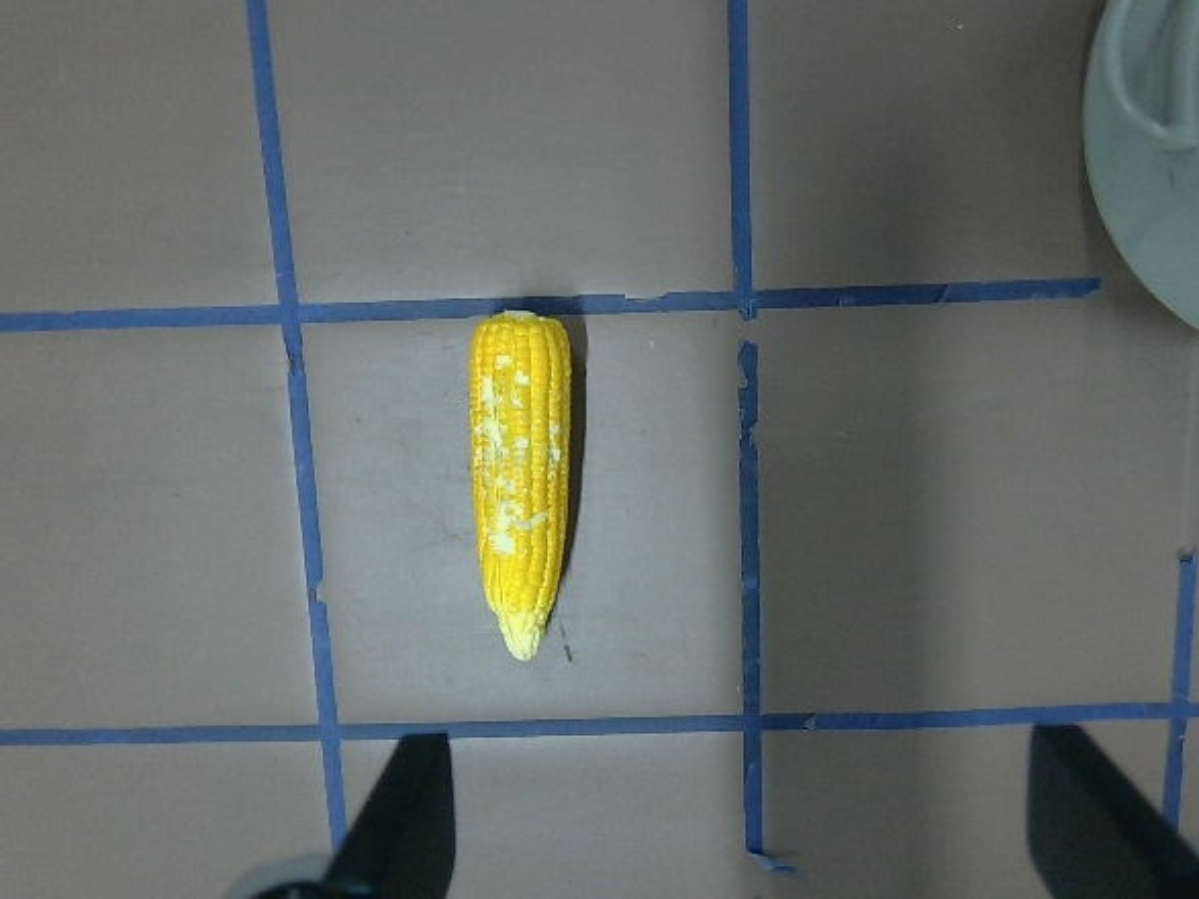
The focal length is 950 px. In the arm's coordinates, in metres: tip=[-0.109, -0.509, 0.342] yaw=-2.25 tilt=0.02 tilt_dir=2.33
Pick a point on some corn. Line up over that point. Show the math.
Corn: at (519, 413)
Where the gripper would land: (689, 434)
Offset right in the image ≈ -0.082 m
Offset up in the image ≈ 0.019 m
Image right, in the arm's axes = (cos(yaw), sin(yaw)) = (cos(-2.25), sin(-2.25)) = (-0.628, -0.778)
Image up, in the arm's axes = (-sin(yaw), cos(yaw)) = (0.778, -0.628)
Move = offset right × image right + offset up × image up = -0.082 × (-0.628, -0.778) + 0.019 × (0.778, -0.628) = (0.066, 0.052) m
Target = tip + move = (-0.109, -0.509) + (0.066, 0.052) = (-0.043, -0.457) m
Distance to move = √(0.066² + 0.052²) = 0.084 m
Lined up to begin with (within 0.02 m)? 0.084 ≥ 0.02, so no
